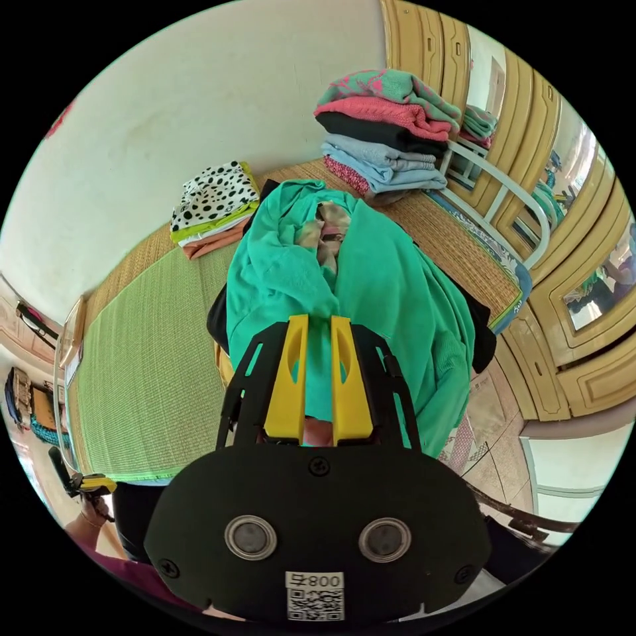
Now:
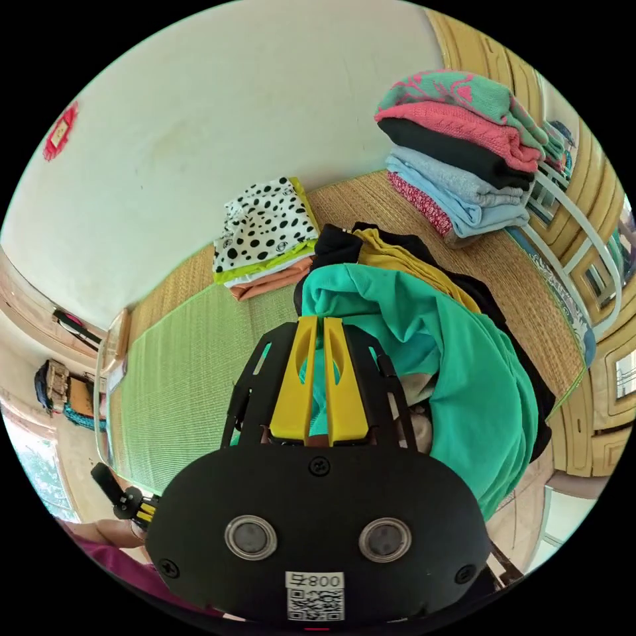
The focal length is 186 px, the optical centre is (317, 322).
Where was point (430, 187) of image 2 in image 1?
[353, 161]
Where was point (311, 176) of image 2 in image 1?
[260, 163]
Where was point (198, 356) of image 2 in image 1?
[151, 316]
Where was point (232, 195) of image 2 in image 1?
[190, 177]
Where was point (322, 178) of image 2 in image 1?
[269, 164]
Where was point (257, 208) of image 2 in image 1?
[211, 184]
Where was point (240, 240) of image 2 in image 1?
[195, 206]
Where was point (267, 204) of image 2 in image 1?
[220, 181]
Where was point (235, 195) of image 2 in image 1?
[193, 176]
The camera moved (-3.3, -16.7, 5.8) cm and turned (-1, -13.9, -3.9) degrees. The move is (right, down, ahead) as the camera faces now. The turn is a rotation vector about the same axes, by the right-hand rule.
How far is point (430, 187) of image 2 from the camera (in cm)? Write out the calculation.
In image 1: (353, 161)
Lens distortion: too large to triangulate
Estimated depth ~ 33.9 cm
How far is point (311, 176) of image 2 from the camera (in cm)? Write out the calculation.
In image 1: (260, 163)
Lens distortion: too large to triangulate
Estimated depth ~ 59.0 cm
